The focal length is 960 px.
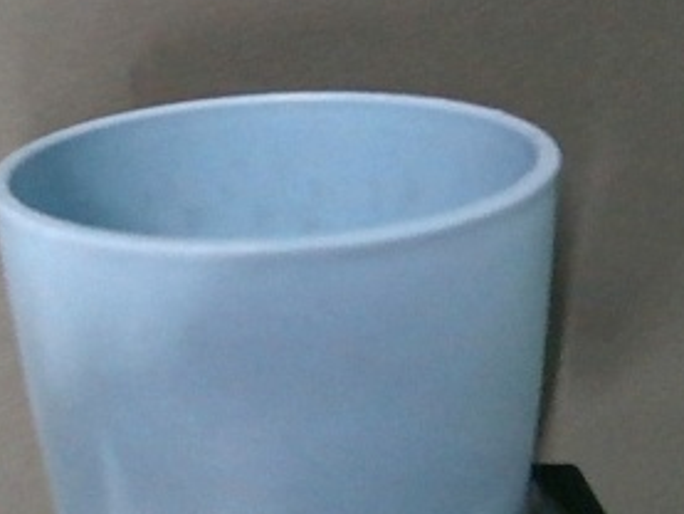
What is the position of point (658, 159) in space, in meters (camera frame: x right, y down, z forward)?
(0.058, -0.018, 0.177)

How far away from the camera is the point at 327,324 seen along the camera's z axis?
0.111 m

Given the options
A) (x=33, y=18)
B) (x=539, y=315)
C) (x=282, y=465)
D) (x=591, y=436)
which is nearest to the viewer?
(x=282, y=465)

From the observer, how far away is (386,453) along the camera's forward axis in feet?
0.398

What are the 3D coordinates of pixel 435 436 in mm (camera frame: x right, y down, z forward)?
(12, 23, 125)

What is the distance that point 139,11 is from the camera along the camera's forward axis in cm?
16.7

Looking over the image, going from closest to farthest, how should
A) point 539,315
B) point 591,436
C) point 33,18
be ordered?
point 539,315 < point 33,18 < point 591,436

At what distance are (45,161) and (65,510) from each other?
5.3cm

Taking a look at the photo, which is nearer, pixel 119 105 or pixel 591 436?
pixel 119 105

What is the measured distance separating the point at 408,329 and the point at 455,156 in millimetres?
52

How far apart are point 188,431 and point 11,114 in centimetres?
8.4

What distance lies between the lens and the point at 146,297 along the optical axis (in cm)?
11.0

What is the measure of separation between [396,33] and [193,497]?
90mm

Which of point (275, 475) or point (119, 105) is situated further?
point (119, 105)

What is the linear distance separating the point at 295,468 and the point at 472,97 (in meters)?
0.083

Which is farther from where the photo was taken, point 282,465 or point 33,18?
point 33,18

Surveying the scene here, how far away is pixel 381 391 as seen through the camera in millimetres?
118

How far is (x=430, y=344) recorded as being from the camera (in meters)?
0.120

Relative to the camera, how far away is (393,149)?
165 millimetres

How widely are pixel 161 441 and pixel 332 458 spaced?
0.021m

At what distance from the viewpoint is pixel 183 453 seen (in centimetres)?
11.8

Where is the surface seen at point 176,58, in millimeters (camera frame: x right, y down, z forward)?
(-30, -36, 170)

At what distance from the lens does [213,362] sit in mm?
112
